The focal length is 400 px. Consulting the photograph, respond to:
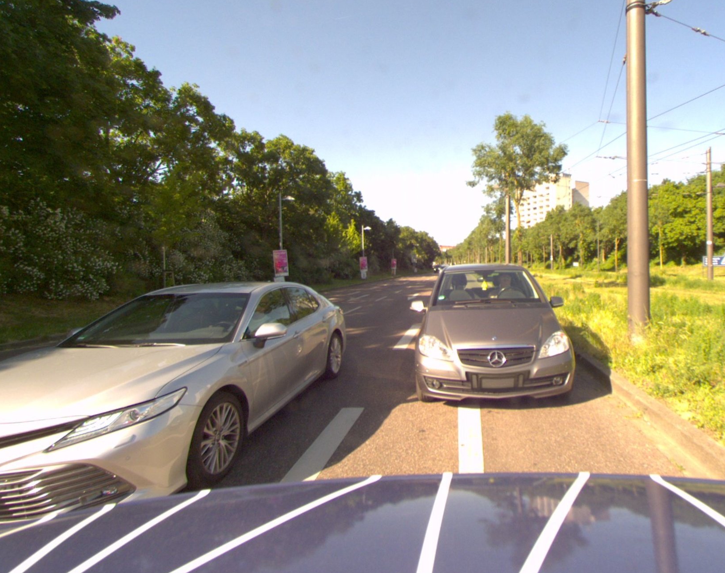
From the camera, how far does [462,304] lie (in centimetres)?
605

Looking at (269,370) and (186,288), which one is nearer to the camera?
(269,370)

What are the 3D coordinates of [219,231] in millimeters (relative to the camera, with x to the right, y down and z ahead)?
(-8793, -3600, 28824)

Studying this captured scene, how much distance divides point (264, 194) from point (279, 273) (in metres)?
10.6

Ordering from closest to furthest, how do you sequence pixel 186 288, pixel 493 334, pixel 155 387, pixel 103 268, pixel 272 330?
pixel 155 387, pixel 493 334, pixel 272 330, pixel 103 268, pixel 186 288

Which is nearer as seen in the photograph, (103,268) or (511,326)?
(511,326)

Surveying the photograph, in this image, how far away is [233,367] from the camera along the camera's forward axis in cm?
381

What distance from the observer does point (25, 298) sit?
16580 millimetres

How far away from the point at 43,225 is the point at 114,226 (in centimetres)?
284

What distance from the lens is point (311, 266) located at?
36.4 m

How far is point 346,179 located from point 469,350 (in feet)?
182

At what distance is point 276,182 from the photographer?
30015 millimetres

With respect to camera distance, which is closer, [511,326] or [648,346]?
[511,326]

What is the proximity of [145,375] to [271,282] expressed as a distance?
28.0m

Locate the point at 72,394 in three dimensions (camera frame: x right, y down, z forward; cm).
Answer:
(-188, 71, 324)

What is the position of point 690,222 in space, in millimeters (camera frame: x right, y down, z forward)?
(37827, -7333, 39635)

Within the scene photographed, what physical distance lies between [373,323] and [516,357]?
8.85m

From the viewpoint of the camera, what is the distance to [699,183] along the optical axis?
4835 cm

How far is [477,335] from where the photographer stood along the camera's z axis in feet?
14.1

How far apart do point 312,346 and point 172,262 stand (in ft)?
67.7

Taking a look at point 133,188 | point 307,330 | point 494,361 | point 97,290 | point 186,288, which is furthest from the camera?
point 133,188

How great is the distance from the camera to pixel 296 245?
40580mm

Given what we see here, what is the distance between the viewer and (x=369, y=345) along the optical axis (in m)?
9.10
